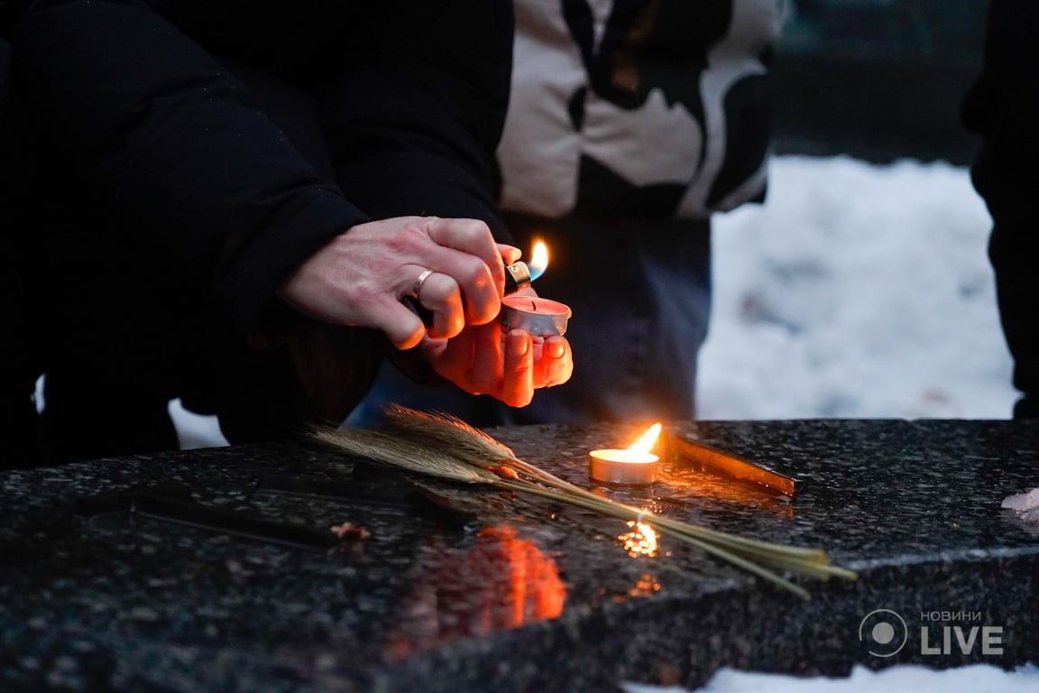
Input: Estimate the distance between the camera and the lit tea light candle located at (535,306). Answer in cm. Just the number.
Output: 107.0
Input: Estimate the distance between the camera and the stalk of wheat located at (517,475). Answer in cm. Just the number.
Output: 105.8
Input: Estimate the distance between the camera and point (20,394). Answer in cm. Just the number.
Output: 126.5
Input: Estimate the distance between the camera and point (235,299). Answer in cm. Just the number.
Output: 106.1
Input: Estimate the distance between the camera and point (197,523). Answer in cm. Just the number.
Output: 95.1
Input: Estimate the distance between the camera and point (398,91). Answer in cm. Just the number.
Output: 130.5
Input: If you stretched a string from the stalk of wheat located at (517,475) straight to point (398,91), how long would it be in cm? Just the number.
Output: 36.2
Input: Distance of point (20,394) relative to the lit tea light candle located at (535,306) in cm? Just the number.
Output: 40.2
